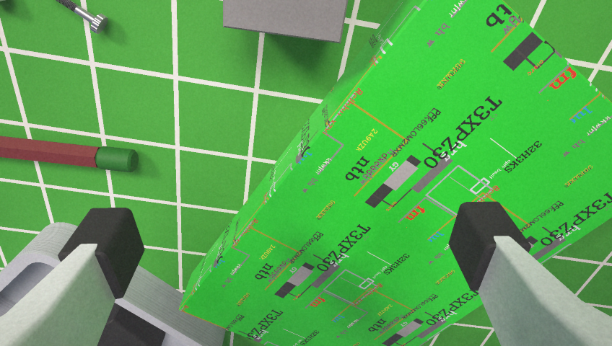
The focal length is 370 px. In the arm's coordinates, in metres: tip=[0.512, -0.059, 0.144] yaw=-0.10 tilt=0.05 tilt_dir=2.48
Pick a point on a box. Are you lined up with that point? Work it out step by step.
Box: at (406, 181)
Where the gripper would land: (303, 115)
Offset right in the image: about 0.041 m
Offset up in the image: about -0.015 m
Image right, in the arm's axes = (cos(yaw), sin(yaw)) = (cos(-0.10), sin(-0.10)) = (0.995, -0.100)
Image up, in the arm's axes = (-sin(yaw), cos(yaw)) = (0.100, 0.995)
Move = offset right * image right + offset up * image up = 0.041 * (0.995, -0.100) + (-0.015) * (0.100, 0.995) = (0.039, -0.019) m
Goal = tip + move = (0.512, -0.059) + (0.039, -0.019) = (0.551, -0.078) m
Distance to move = sqrt(0.039^2 + (-0.019)^2) = 0.043 m
Lined up (within 0.02 m)? 0.043 >= 0.02, so no
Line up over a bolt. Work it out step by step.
Bolt: at (89, 17)
Where the gripper would land: (303, 115)
Offset right in the image: about -0.075 m
Offset up in the image: about 0.040 m
Image right, in the arm's axes = (cos(yaw), sin(yaw)) = (cos(-0.10), sin(-0.10)) = (0.995, -0.100)
Image up, in the arm's axes = (-sin(yaw), cos(yaw)) = (0.100, 0.995)
Move = offset right * image right + offset up * image up = -0.075 * (0.995, -0.100) + 0.040 * (0.100, 0.995) = (-0.071, 0.047) m
Goal = tip + move = (0.512, -0.059) + (-0.071, 0.047) = (0.441, -0.012) m
Distance to move = sqrt((-0.071)^2 + 0.047^2) = 0.085 m
Lined up already (within 0.02 m)? 0.085 >= 0.02, so no
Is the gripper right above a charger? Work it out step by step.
Charger: at (129, 330)
Where the gripper would land: (303, 115)
Offset right in the image: about -0.098 m
Offset up in the image: about -0.125 m
Image right, in the arm's axes = (cos(yaw), sin(yaw)) = (cos(-0.10), sin(-0.10)) = (0.995, -0.100)
Image up, in the arm's axes = (-sin(yaw), cos(yaw)) = (0.100, 0.995)
Move = offset right * image right + offset up * image up = -0.098 * (0.995, -0.100) + (-0.125) * (0.100, 0.995) = (-0.110, -0.115) m
Goal = tip + move = (0.512, -0.059) + (-0.110, -0.115) = (0.402, -0.174) m
Distance to move = sqrt((-0.110)^2 + (-0.115)^2) = 0.159 m
Lined up (within 0.02 m)? 0.159 >= 0.02, so no
